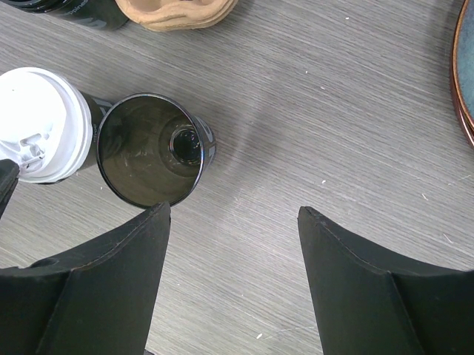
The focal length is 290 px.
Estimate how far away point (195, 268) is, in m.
0.33
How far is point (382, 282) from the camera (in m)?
0.06
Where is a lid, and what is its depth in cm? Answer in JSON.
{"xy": [33, 112], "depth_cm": 22.1}
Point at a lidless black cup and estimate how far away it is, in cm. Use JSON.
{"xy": [157, 148], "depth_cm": 30.2}
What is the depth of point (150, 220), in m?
0.12
